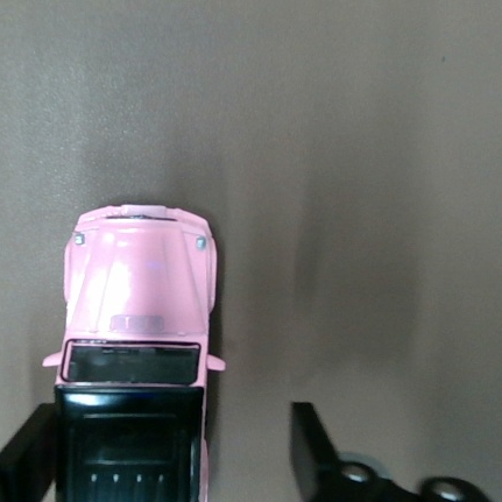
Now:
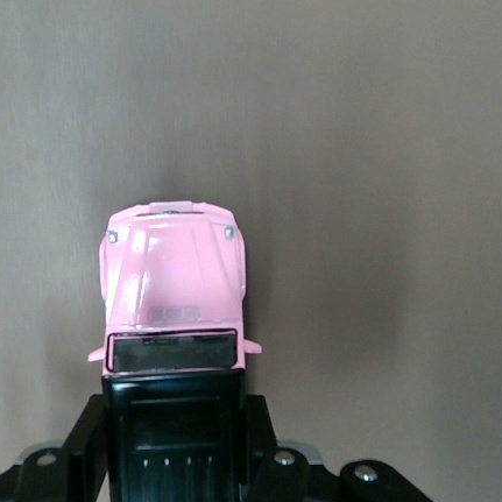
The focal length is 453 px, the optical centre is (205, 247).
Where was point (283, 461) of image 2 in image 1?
on the gripper
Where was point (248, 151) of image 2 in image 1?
[284, 296]
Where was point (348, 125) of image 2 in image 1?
[385, 271]
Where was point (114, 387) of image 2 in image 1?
moved
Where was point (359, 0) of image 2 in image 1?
[403, 150]
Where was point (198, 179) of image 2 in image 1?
[234, 322]
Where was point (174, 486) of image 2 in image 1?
moved
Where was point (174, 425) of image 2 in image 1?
moved
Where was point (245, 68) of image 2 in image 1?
[285, 214]
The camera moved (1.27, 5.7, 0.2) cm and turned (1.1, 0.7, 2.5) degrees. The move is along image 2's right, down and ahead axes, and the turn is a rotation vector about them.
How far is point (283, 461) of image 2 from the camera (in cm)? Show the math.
Same point in image 1: it moves with the camera, so can't triangulate
Depth by eye ≈ 11.3 cm
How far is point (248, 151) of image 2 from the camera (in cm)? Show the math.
Same point in image 1: (284, 296)
Lens distortion: small
With the camera's turn undone = (284, 296) rotated by (-1.1, -0.7, -2.5) degrees = (281, 301)
Disparity in y = 301 - 151 = 150 px
Pixels from centre = 301 - 247 = 54 px
Depth = (focal length * move down - pixels from centre * move ahead) / disparity = (453 * 5.7 - 54 * 0.2) / 150 = (2582.1 - 10.8) / 150 = 2571.3 / 150 = 17.1 cm
